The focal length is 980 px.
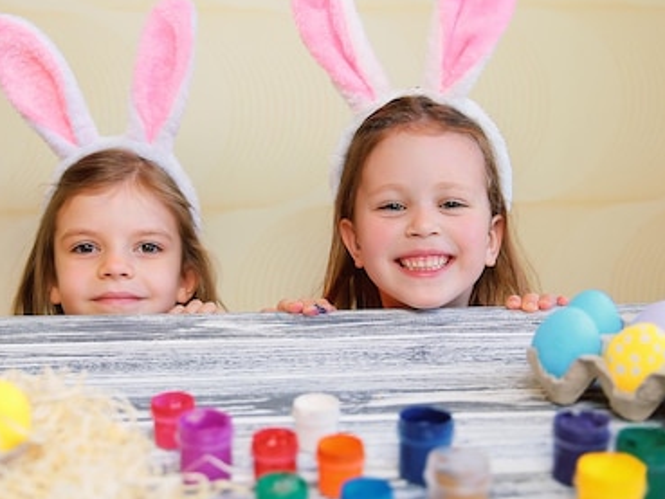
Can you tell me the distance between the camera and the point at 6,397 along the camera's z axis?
0.77m

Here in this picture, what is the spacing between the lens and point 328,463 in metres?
0.75

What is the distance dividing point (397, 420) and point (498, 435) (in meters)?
0.09

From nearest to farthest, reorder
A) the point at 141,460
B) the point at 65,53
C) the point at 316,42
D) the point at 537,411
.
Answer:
the point at 141,460
the point at 537,411
the point at 316,42
the point at 65,53

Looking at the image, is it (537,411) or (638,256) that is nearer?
(537,411)

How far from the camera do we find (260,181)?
190cm

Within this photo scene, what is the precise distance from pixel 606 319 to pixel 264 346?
1.19 ft

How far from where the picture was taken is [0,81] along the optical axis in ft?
4.51

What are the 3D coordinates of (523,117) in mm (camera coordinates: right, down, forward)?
(367, -254, 1929)

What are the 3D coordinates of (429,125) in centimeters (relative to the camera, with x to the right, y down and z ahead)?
(14, -18, 143)

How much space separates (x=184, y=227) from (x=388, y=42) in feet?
1.94

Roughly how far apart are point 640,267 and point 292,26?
0.86m

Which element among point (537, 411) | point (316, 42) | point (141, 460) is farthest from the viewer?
point (316, 42)

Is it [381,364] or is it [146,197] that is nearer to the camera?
[381,364]

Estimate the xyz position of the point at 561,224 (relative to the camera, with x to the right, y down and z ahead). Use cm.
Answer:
(45, -5, 200)

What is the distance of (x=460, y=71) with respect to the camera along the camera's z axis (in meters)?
1.40

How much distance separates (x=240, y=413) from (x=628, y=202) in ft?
4.37

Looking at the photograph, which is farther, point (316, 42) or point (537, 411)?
point (316, 42)

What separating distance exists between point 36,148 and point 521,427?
4.03 feet

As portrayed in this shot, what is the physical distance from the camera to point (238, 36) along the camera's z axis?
1.82 meters

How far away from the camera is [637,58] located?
76.4 inches

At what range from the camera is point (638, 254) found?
2.04m

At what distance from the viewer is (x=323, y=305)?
128cm
